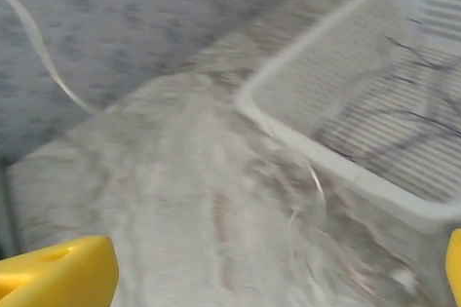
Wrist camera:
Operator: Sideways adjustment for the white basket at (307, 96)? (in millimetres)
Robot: right by 38 mm
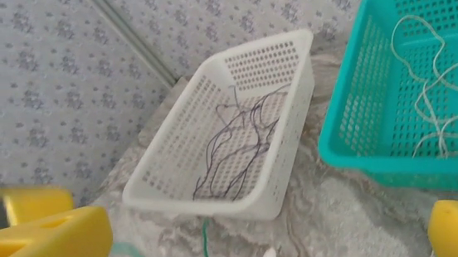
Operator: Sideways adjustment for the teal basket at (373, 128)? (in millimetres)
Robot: right by 147 mm
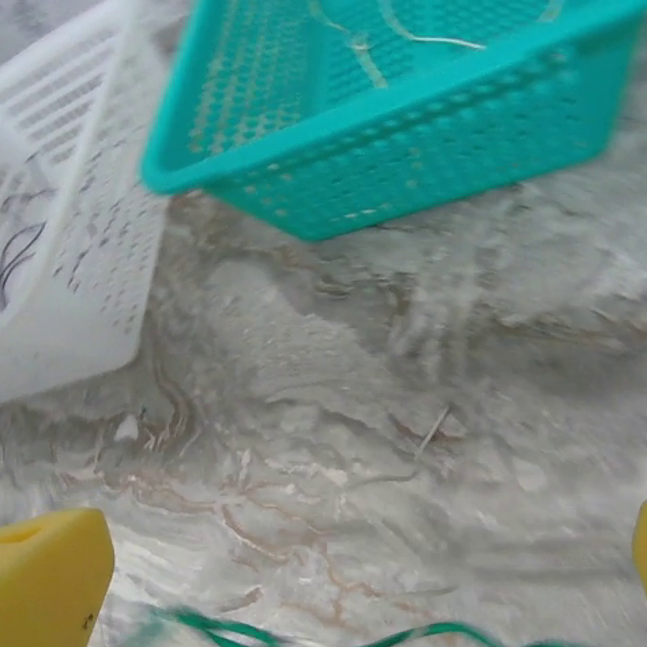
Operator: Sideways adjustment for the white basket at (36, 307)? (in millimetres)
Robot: left by 172 mm
